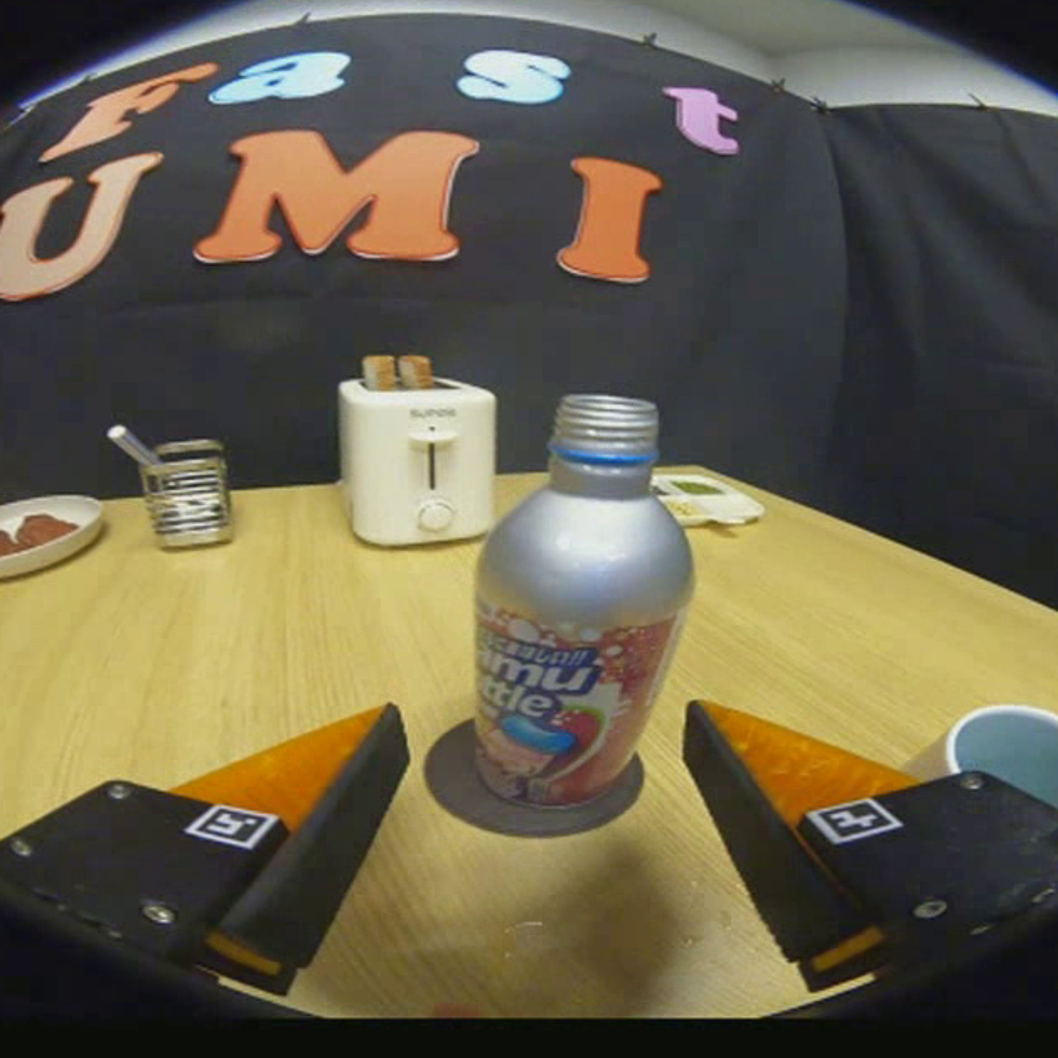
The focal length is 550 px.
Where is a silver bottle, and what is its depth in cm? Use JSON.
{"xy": [587, 560], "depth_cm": 15.1}
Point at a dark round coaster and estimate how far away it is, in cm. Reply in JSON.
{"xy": [474, 804], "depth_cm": 19.7}
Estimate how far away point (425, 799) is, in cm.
19.9
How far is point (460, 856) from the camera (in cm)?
17.1
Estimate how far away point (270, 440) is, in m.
0.61
